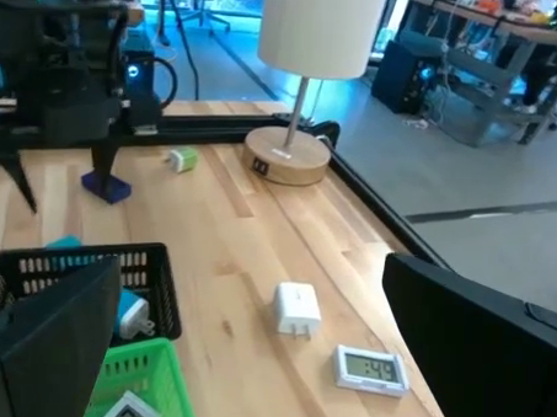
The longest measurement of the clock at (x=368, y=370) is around six centimetres.
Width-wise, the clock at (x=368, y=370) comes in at four centimetres.
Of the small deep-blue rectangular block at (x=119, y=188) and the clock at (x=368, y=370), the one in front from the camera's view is the clock.
